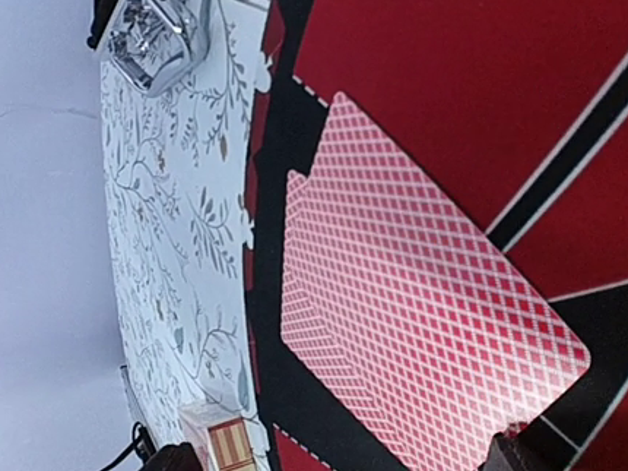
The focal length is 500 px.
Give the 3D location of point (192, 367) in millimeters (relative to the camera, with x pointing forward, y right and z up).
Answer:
(312, -80, -86)

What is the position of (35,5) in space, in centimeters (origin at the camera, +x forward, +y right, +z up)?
(46.7, -32.1, 25.7)

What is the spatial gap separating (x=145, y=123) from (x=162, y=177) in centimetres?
5.0

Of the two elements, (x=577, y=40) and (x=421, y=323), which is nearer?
(x=577, y=40)

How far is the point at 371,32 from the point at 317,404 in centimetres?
11.7

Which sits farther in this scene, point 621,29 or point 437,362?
point 437,362

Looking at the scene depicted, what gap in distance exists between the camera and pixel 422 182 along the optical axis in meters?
0.104

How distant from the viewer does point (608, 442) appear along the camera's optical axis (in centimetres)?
7.2

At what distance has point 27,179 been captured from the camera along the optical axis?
0.538m

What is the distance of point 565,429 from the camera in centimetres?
8.0

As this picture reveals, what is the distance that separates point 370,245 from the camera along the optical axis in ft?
0.404

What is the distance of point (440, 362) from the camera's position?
107mm

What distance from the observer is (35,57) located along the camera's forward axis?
1.613 ft

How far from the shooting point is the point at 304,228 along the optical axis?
0.491ft

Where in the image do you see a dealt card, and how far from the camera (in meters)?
(425, 334), 0.110 meters

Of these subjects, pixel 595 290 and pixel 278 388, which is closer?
pixel 595 290

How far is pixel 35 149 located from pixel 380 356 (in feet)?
1.817

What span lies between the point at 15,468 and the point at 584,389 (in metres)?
0.859
